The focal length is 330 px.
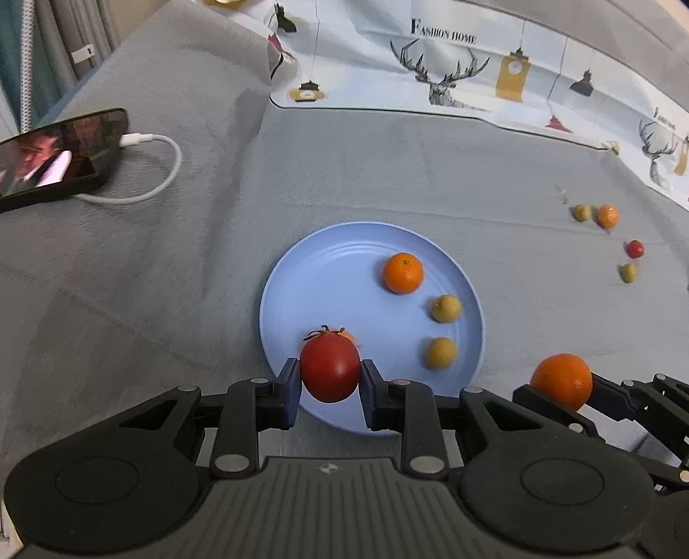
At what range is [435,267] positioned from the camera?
317 millimetres

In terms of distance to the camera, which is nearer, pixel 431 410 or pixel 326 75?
pixel 431 410

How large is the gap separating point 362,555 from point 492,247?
377 millimetres

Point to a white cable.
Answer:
[179, 157]

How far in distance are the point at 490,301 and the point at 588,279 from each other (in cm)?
17.7

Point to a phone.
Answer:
(51, 161)

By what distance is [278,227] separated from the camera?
1.100 feet

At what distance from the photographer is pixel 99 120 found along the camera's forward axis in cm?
16.7

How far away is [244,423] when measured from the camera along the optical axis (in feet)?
0.244

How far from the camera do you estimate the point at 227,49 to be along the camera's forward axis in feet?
0.942

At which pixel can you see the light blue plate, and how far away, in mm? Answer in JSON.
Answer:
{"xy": [323, 274], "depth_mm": 308}

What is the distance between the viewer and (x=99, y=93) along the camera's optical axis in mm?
190

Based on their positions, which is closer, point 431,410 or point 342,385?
point 431,410

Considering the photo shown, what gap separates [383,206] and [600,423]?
14.28 inches

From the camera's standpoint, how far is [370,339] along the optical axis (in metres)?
0.287

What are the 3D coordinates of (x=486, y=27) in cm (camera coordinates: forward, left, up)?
(42.4, -25.9, 45.1)

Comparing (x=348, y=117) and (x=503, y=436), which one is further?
(x=348, y=117)

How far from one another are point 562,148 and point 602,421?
1.519ft

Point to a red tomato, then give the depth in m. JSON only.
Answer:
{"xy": [330, 368], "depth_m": 0.134}

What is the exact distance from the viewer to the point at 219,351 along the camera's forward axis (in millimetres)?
253

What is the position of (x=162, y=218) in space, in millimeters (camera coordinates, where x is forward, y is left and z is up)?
(216, 134, 46)
